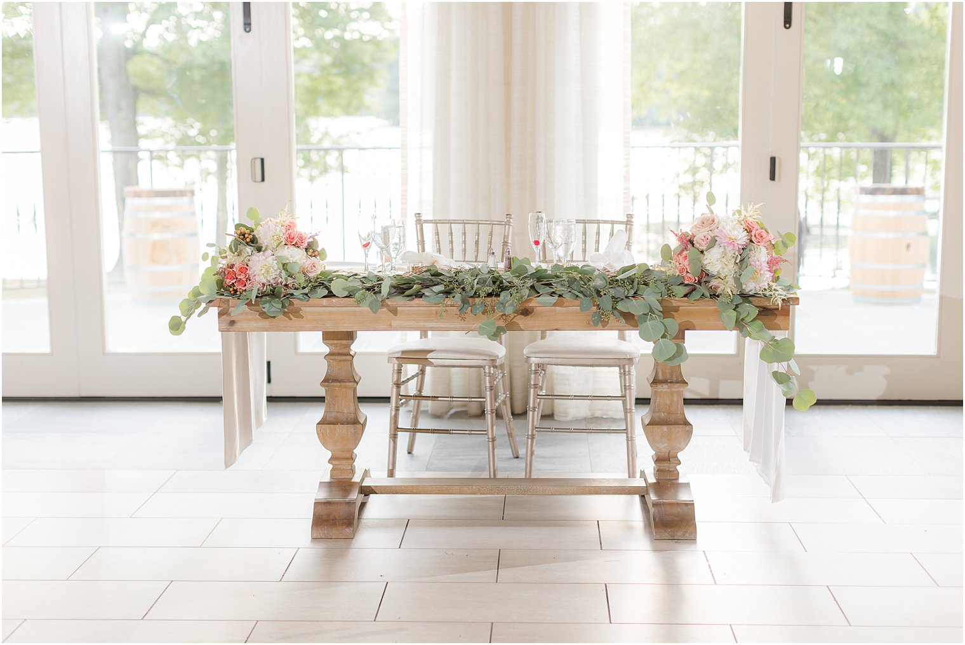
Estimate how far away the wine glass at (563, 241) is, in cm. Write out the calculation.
Edges: (561, 218), (561, 264)
Physical span: about 13.4 cm
Span in pixels = 264 - 218 = 46 px
Focal length: about 930 px
Distance from the camera = focal length * physical span / span in pixels = 930 * 13.4 / 46 = 270.9 cm
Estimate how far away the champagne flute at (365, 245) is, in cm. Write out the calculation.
Edges: (366, 214), (366, 271)
Physical span: about 16.3 cm
Span in pixels = 271 - 214 = 57 px
Distance from the camera = focal length * physical span / span in pixels = 930 * 16.3 / 57 = 265.9 cm
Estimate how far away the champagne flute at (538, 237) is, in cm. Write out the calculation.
Edges: (538, 211), (536, 263)
Physical span: about 16.0 cm
Span in pixels = sqrt((538 - 536)^2 + (263 - 211)^2) = 52 px
Distance from the camera = focal length * physical span / span in pixels = 930 * 16.0 / 52 = 286.2 cm
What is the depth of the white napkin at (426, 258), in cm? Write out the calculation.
Edges: (399, 260), (453, 260)
Physical span: about 15.6 cm
Span in pixels = 453 - 399 = 54 px
Distance from the camera = focal length * physical span / span in pixels = 930 * 15.6 / 54 = 268.7 cm
